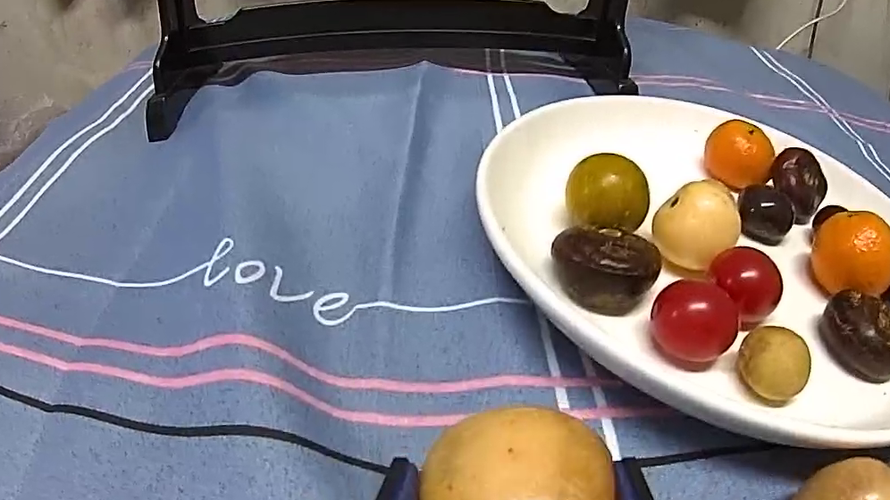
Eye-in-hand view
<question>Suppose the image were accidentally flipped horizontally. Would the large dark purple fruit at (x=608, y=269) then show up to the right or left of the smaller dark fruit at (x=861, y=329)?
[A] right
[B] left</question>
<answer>A</answer>
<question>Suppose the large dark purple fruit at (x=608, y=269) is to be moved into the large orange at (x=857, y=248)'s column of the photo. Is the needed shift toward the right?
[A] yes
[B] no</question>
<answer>A</answer>
